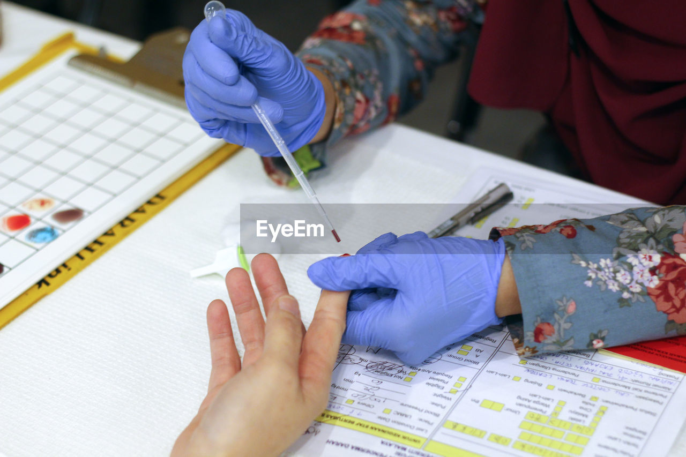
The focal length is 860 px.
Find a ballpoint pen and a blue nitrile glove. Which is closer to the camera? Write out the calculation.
Ballpoint pen: at (475, 210), depth: about 77.8 cm
Blue nitrile glove: at (416, 291), depth: about 65.6 cm
Compare the depths: 65.6 < 77.8
Closer: blue nitrile glove
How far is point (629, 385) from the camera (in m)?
0.65
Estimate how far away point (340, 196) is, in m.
0.82
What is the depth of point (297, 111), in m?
0.79
